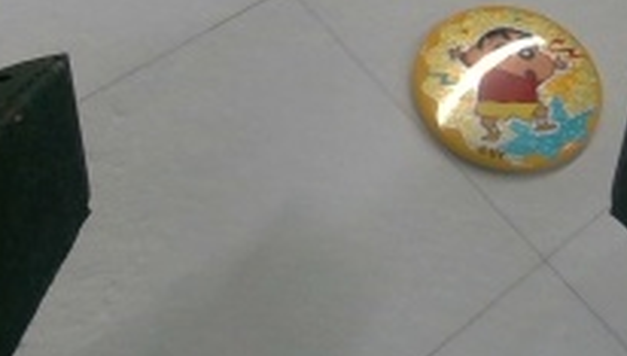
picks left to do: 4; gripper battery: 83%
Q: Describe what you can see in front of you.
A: A shiny round badge with a yellow rim and a cartoon character on it lies on a pale grey surface crossed by thin dark lines. Dark gripper fingers show at the left and right edges of the view.
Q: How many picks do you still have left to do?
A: I have 4 picks left to do.
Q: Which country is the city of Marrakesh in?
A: Marrakesh is in Morocco.
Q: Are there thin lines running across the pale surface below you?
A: Yes, thin dark lines.
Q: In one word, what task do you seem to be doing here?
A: Grasping
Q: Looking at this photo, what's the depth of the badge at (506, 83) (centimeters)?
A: 15.3 cm.
